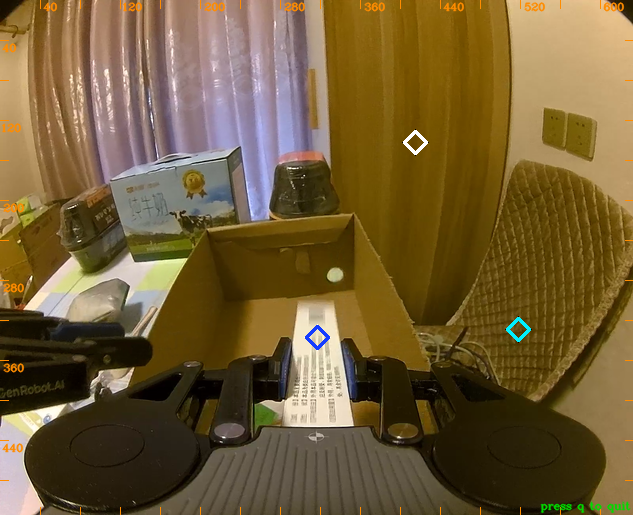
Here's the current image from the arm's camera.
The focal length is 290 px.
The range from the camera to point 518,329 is 22.1 inches.
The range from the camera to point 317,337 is 4.7 inches.
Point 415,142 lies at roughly 24.6 inches from the camera.
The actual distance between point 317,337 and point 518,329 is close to 25.6 inches.
